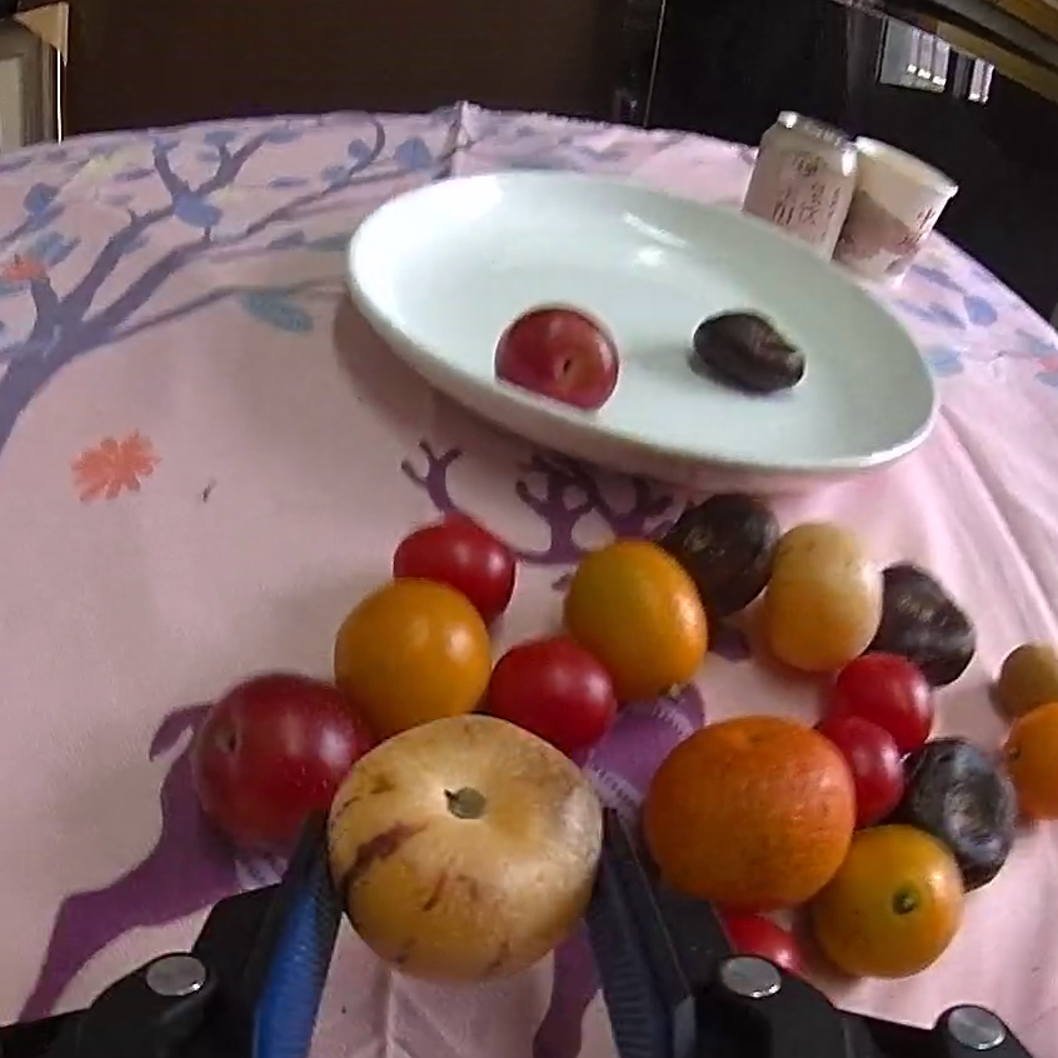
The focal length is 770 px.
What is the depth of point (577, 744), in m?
0.176
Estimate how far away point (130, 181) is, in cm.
39.6
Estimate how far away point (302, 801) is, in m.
0.148
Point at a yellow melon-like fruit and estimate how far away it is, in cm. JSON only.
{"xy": [467, 846], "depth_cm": 9.7}
